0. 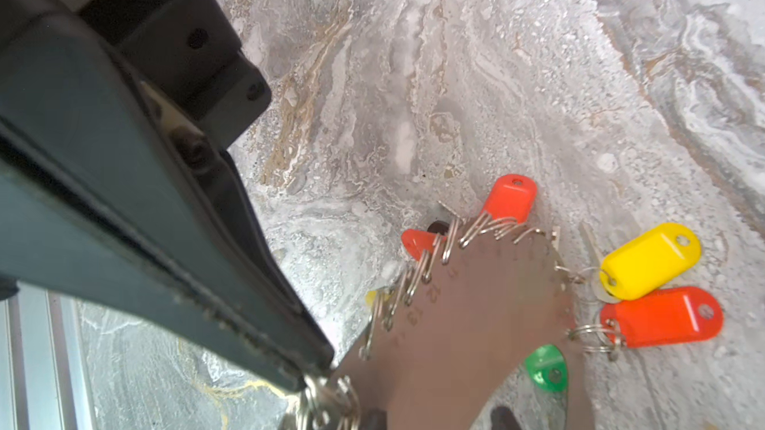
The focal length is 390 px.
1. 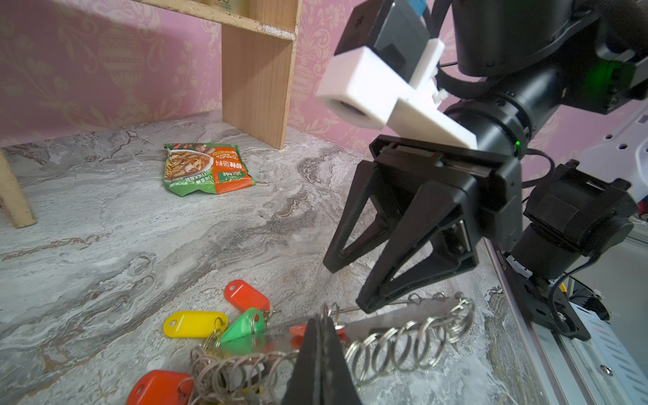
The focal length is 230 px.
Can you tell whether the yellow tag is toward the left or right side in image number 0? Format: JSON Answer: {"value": "right"}
